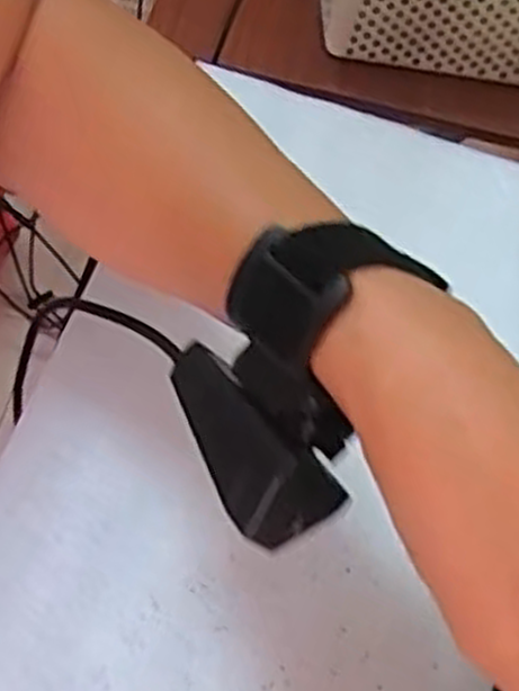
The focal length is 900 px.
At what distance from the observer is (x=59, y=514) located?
0.340m

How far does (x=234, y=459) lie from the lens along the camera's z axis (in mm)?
275

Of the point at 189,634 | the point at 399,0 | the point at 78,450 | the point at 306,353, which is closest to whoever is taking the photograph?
the point at 306,353

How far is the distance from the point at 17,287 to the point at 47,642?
1.048 metres

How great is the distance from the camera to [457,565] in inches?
8.78

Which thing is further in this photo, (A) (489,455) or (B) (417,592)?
(B) (417,592)

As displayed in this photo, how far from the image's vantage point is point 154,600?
0.328 meters

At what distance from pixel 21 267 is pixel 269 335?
110.5cm

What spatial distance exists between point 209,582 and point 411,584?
0.078 meters

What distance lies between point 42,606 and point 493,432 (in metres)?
0.182

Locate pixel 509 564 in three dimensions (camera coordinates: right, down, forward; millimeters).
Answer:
(59, 52, 215)

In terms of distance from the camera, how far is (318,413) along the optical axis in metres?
0.264

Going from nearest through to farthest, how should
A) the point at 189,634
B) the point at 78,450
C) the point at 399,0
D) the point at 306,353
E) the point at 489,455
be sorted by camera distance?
the point at 489,455 < the point at 306,353 < the point at 189,634 < the point at 78,450 < the point at 399,0

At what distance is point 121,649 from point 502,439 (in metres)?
0.166

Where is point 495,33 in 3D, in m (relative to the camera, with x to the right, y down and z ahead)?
(0.229, -0.303, 0.873)

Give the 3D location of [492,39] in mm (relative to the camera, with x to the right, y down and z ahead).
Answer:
(228, -299, 883)

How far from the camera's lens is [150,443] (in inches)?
14.17

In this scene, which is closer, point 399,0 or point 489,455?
point 489,455

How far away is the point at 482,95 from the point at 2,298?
2.407ft

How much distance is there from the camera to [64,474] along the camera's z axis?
34.9 cm

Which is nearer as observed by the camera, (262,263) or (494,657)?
(494,657)

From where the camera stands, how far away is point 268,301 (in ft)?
0.839

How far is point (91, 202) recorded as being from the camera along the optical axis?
32.4cm
